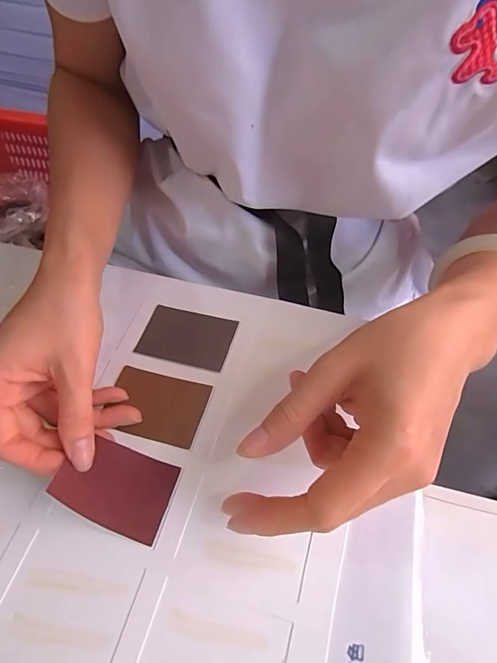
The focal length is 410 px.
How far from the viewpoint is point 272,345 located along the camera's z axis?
12.26 inches

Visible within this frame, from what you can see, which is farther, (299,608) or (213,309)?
(213,309)

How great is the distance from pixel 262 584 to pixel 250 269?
233 millimetres

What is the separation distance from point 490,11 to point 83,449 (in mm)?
278

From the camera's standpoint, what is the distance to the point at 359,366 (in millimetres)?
191

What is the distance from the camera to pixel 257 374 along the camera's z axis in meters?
0.29

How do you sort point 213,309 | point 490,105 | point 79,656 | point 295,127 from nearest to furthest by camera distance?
1. point 79,656
2. point 490,105
3. point 295,127
4. point 213,309

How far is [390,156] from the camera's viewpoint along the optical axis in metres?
0.24

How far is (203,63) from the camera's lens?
224 millimetres

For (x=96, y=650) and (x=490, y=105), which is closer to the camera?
(x=96, y=650)

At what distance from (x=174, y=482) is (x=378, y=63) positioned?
0.790 ft

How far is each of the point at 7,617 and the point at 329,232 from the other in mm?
332

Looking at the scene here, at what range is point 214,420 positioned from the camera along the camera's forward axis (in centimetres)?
26.6

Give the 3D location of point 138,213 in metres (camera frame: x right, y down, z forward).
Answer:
(-0.102, -0.106, 0.383)

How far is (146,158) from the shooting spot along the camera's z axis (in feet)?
1.26

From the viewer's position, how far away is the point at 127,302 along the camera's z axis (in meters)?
0.33

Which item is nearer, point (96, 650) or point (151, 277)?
point (96, 650)

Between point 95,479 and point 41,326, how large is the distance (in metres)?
0.09

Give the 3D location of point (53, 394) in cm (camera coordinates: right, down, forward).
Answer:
(-12.5, 4.1, 25.2)

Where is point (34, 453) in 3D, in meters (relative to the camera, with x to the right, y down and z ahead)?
(-0.122, 0.070, 0.220)

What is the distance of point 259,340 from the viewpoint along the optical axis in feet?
1.02

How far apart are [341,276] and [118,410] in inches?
8.29

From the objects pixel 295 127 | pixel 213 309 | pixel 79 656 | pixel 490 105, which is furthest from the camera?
pixel 213 309
